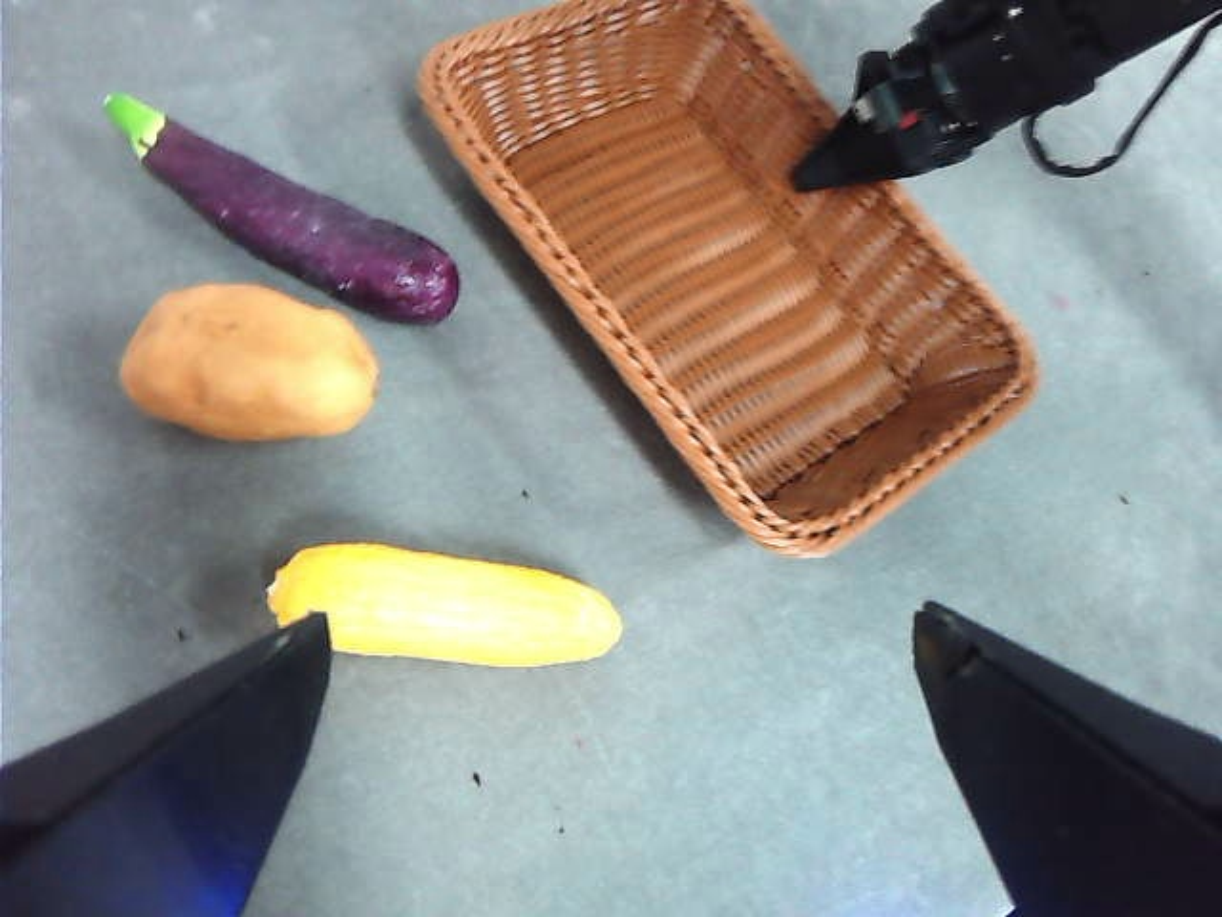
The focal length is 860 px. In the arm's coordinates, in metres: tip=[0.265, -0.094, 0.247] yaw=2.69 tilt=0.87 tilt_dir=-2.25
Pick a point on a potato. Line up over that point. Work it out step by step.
Potato: pixel (231, 362)
Where the gripper would land: (470, 808)
Offset right in the picture ≈ -0.105 m
Offset up in the picture ≈ 0.146 m
Picture right, in the arm's axes = (cos(yaw), sin(yaw)) = (cos(2.69), sin(2.69)) = (-0.900, 0.436)
Picture up, in the arm's axes = (-sin(yaw), cos(yaw)) = (-0.436, -0.900)
Move = offset right × picture right + offset up × picture up = -0.105 × (-0.900, 0.436) + 0.146 × (-0.436, -0.900) = (0.031, -0.177) m
Goal = tip + move = (0.265, -0.094) + (0.031, -0.177) = (0.296, -0.271) m
Distance to move = √(0.031² + (-0.177)²) = 0.180 m
Lined up before the move (within 0.02 m)? 0.180 ≥ 0.02, so no
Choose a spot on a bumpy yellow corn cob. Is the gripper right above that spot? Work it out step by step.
Bumpy yellow corn cob: pixel (392, 600)
Where the gripper would land: (470, 808)
Offset right in the picture ≈ -0.037 m
Offset up in the picture ≈ 0.065 m
Picture right, in the arm's axes = (cos(yaw), sin(yaw)) = (cos(2.69), sin(2.69)) = (-0.900, 0.436)
Picture up, in the arm's axes = (-sin(yaw), cos(yaw)) = (-0.436, -0.900)
Move = offset right × picture right + offset up × picture up = -0.037 × (-0.900, 0.436) + 0.065 × (-0.436, -0.900) = (0.005, -0.075) m
Goal = tip + move = (0.265, -0.094) + (0.005, -0.075) = (0.270, -0.169) m
Distance to move = √(0.005² + (-0.075)²) = 0.075 m
Lined up (within 0.02 m)? 0.075 ≥ 0.02, so no
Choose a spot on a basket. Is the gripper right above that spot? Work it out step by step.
Basket: pixel (808, 342)
Where the gripper would land: (470, 808)
Offset right in the picture ≈ 0.163 m
Offset up in the picture ≈ 0.237 m
Picture right, in the arm's axes = (cos(yaw), sin(yaw)) = (cos(2.69), sin(2.69)) = (-0.900, 0.436)
Picture up, in the arm's axes = (-sin(yaw), cos(yaw)) = (-0.436, -0.900)
Move = offset right × picture right + offset up × picture up = 0.163 × (-0.900, 0.436) + 0.237 × (-0.436, -0.900) = (-0.250, -0.142) m
Goal = tip + move = (0.265, -0.094) + (-0.250, -0.142) = (0.015, -0.236) m
Distance to move = √((-0.250)² + (-0.142)²) = 0.288 m
Lined up (within 0.02 m)? 0.288 ≥ 0.02, so no
